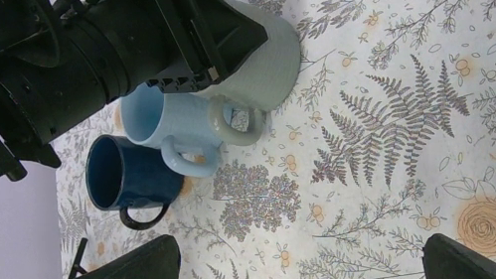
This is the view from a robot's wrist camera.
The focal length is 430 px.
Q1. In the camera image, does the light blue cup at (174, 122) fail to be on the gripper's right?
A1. yes

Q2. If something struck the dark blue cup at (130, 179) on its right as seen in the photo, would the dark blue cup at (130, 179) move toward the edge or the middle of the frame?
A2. the edge

